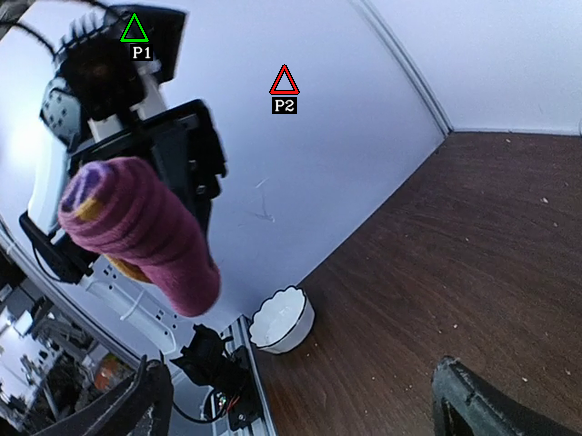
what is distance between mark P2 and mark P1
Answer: Close to 50.4 cm.
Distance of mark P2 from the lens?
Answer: I'd estimate 63.7 cm.
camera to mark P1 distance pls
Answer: Somewhere near 17.0 cm.
